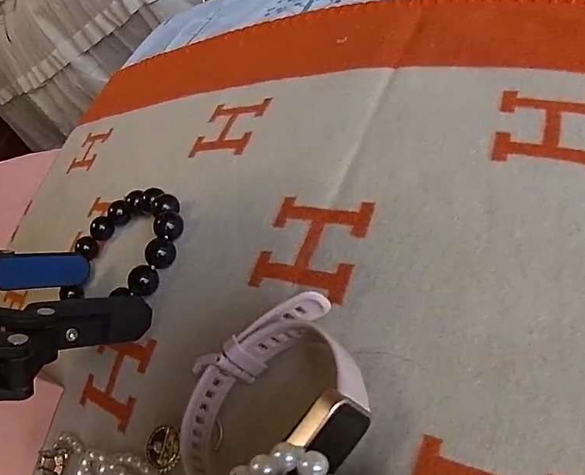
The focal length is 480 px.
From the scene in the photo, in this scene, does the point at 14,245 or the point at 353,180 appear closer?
the point at 353,180

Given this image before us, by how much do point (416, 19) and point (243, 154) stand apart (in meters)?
0.125

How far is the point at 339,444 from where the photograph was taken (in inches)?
4.90

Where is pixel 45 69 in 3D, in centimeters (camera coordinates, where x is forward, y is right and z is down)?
(145.0, -86.0, -64.9)

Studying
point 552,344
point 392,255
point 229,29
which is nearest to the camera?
point 552,344

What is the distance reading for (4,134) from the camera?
279.9 centimetres

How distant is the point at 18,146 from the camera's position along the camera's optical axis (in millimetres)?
2879

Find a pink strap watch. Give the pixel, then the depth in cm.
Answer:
(275,369), 16.3 cm

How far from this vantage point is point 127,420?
0.622 feet

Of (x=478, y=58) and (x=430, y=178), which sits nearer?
(x=430, y=178)

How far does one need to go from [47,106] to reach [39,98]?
4.8 centimetres

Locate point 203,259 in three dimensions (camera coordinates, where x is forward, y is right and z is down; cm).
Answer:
(21.6, -4.1, 0.9)

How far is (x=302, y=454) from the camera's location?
0.114m

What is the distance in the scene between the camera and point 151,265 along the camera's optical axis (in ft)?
0.736

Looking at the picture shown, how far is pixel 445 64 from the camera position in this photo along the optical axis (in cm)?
21.1

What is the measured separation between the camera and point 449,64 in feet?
0.690

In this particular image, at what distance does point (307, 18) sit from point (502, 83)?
0.536ft

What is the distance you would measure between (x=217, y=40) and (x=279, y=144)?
0.181 meters
